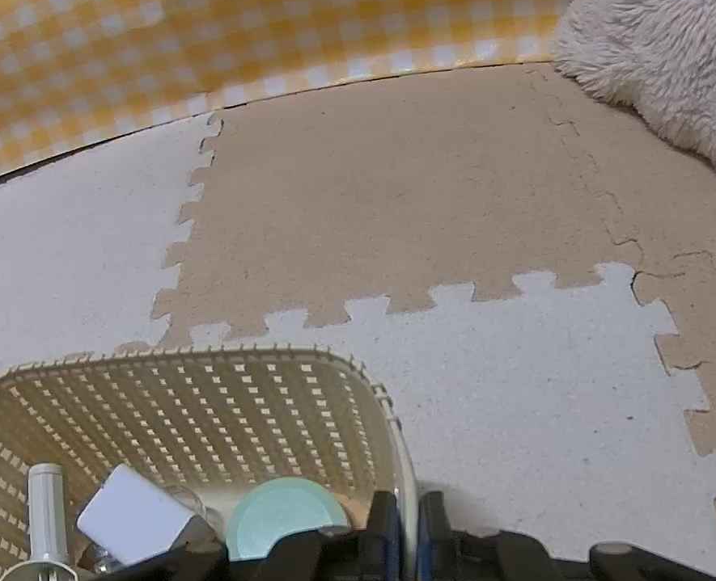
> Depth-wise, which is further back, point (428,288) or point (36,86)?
point (36,86)
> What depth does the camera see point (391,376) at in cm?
30.0 cm
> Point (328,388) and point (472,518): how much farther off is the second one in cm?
5.1 cm
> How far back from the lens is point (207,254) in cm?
40.1 cm
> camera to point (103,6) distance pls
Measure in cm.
44.6 cm
